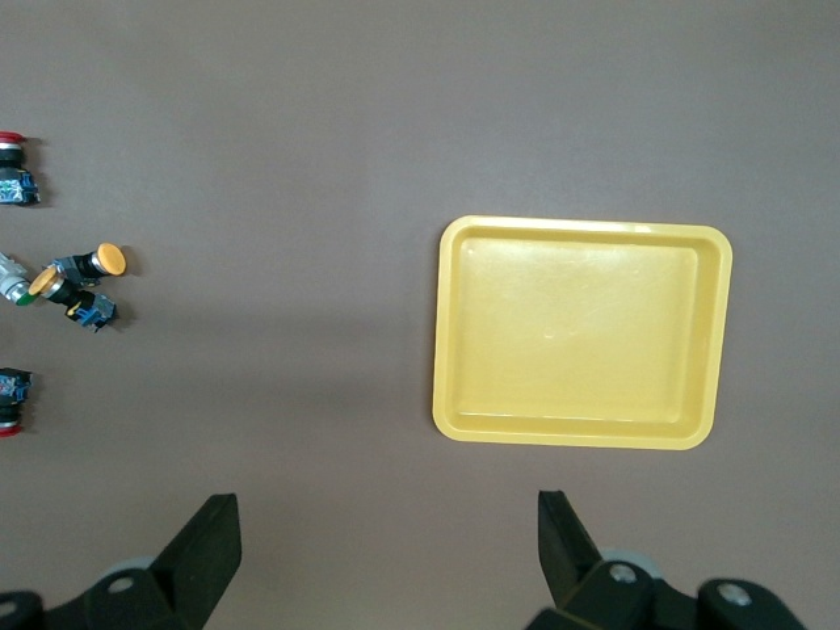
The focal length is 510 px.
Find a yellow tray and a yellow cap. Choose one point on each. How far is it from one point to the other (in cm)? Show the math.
Yellow tray: pixel (582, 327), depth ≈ 60.9 cm
Yellow cap: pixel (109, 255), depth ≈ 57.9 cm
Gap in the image plane ≈ 55.8 cm
Depth gap = 60.9 - 57.9 = 3.0 cm
Straight-line distance = sqrt(gap in the image plane^2 + depth gap^2) = sqrt(55.8^2 + 3.0^2) = 55.9 cm
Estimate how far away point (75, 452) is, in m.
0.637
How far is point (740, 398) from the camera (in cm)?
61.6
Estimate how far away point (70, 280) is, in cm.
57.5
